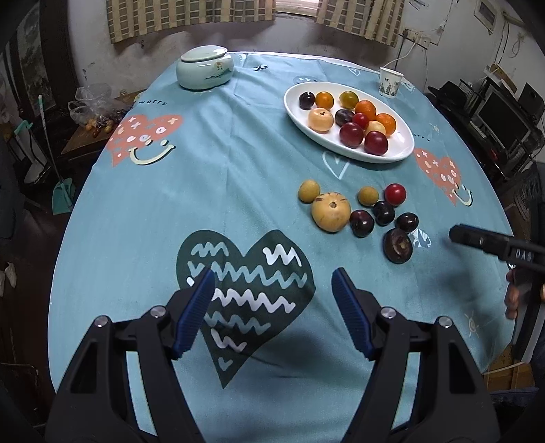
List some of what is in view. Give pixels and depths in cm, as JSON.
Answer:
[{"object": "blue tablecloth", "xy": [238, 189], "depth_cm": 25.0}]

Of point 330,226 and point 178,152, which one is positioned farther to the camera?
point 178,152

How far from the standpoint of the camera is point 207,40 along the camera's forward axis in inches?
29.77

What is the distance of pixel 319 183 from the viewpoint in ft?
0.862

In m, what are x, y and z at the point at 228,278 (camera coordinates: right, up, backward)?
(-0.042, -0.055, -0.196)

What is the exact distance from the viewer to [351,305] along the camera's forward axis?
86 millimetres

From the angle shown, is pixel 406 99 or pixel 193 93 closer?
pixel 193 93

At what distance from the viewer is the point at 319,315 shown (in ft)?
0.605

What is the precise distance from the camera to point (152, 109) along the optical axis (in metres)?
0.324

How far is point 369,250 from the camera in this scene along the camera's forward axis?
0.747 feet

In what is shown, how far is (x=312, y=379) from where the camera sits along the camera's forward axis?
15.2 centimetres

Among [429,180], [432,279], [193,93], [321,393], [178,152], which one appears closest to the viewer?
[321,393]

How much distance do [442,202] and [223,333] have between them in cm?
38.4

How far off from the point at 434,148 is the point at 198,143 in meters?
0.483

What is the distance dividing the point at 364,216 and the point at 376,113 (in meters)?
0.293

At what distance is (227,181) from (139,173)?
132 mm

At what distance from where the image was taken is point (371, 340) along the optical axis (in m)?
0.063

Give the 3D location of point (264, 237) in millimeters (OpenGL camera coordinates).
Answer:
(-8, -17, -221)
